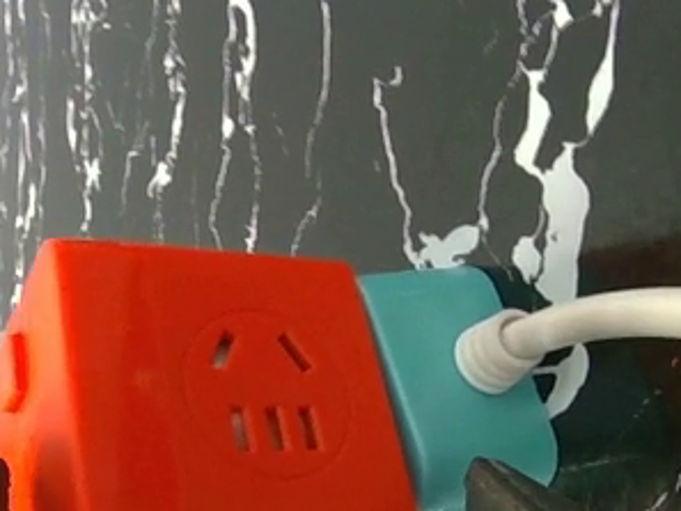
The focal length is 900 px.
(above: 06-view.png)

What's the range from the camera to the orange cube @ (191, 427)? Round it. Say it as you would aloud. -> Five inches
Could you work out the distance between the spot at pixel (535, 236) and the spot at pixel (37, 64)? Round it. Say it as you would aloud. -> Fifteen inches
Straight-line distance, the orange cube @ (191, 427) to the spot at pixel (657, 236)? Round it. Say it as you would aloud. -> Three inches
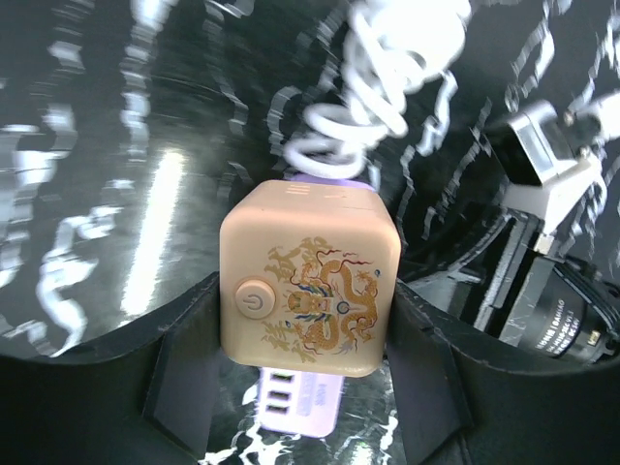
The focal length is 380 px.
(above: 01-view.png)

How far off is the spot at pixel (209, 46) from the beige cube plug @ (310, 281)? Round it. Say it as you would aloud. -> Six inches
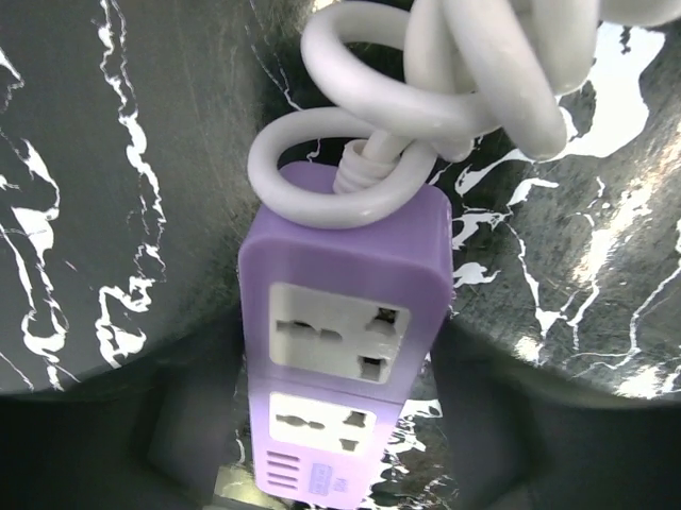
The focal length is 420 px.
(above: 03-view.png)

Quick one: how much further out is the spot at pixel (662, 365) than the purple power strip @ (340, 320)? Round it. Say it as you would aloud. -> Two inches
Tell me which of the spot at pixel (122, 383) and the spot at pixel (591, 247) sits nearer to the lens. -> The spot at pixel (122, 383)
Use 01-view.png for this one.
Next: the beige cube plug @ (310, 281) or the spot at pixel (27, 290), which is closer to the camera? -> The beige cube plug @ (310, 281)
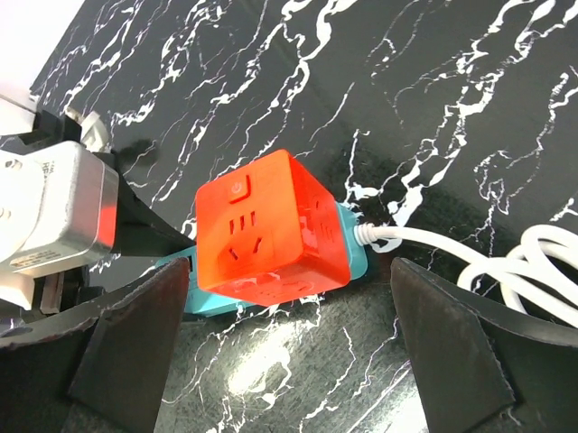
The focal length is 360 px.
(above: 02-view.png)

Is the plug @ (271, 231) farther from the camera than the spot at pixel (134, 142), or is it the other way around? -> The spot at pixel (134, 142)
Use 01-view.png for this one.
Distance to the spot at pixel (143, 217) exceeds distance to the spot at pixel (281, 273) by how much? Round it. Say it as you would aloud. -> Four inches
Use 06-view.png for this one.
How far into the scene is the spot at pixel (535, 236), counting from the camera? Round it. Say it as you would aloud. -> Seven inches
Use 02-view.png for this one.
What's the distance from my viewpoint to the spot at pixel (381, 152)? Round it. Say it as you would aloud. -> Ten inches
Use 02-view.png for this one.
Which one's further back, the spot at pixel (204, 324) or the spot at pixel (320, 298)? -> The spot at pixel (204, 324)
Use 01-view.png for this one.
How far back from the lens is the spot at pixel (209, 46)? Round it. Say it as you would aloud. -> Eight inches
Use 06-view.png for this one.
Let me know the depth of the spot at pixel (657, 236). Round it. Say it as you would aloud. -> Six inches
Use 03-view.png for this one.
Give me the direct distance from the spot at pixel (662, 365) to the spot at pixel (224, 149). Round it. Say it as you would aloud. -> Seven inches
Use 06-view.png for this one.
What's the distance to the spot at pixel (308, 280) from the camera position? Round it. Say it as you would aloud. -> Seven inches
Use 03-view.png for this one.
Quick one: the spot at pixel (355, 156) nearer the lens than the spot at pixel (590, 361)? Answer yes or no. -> Yes
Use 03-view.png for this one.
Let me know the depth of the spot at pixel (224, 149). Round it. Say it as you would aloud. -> Five inches
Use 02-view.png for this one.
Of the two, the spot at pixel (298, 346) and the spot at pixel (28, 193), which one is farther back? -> The spot at pixel (298, 346)
